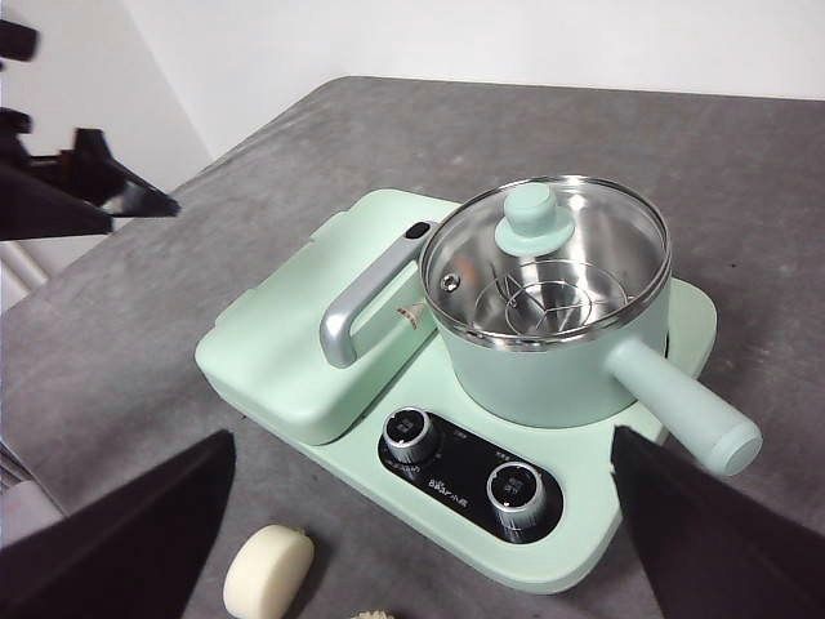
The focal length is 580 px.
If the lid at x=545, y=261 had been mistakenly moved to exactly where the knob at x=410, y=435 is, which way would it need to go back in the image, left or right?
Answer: right
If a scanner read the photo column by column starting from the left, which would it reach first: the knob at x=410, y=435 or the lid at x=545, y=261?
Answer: the knob
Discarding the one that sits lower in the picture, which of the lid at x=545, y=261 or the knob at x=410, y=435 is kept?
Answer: the lid
